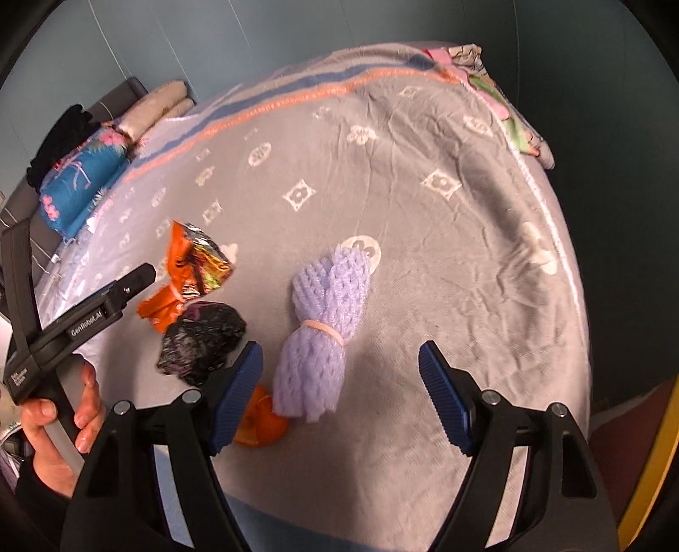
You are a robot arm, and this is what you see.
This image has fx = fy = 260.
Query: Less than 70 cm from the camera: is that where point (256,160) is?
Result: Yes.
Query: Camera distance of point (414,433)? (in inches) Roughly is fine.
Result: I'd estimate 5 in.
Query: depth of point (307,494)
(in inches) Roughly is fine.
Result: 5 in or so.
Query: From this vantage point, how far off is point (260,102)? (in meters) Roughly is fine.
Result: 0.51 m, roughly.
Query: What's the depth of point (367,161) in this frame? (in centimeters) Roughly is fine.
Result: Looks like 28 cm.
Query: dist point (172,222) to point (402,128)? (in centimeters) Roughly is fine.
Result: Close to 39 cm.
